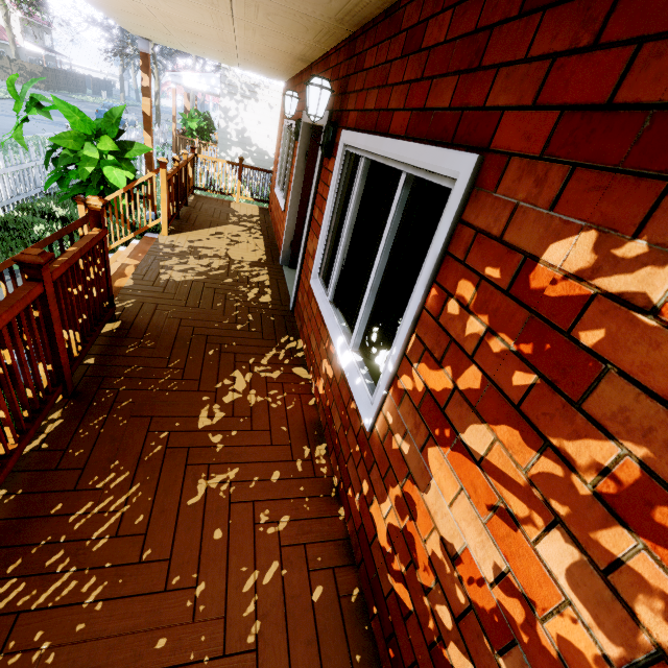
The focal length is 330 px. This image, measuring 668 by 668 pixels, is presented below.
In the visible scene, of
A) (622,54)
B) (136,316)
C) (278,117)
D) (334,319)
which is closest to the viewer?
(622,54)

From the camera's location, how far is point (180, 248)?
5.25 meters

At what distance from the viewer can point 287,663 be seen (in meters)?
1.51

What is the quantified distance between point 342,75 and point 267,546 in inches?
147

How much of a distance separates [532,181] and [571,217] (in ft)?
0.64

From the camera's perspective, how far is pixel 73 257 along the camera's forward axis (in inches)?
91.6

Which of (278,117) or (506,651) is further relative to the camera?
(278,117)

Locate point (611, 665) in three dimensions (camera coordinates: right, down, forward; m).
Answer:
(0.58, 0.69, 0.70)

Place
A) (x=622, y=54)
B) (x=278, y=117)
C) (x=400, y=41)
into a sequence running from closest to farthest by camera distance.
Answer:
(x=622, y=54) → (x=400, y=41) → (x=278, y=117)

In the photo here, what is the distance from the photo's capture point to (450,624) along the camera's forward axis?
45.7 inches

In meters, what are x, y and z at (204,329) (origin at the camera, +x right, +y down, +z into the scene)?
(-1.38, -0.05, 3.56)

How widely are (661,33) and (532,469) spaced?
1.03 meters

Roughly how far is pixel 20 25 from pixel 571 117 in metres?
63.5

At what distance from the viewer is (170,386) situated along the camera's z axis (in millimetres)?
2756

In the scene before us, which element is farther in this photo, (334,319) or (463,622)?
(334,319)

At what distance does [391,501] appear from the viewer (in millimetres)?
1603

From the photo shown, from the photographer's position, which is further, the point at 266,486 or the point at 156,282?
the point at 156,282

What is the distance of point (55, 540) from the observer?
5.56 feet

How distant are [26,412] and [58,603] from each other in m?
1.05

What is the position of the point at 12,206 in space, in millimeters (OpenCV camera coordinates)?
(-6884, -2734, 7141)

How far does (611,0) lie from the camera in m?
0.81

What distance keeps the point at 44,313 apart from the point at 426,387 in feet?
7.56

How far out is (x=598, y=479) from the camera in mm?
749
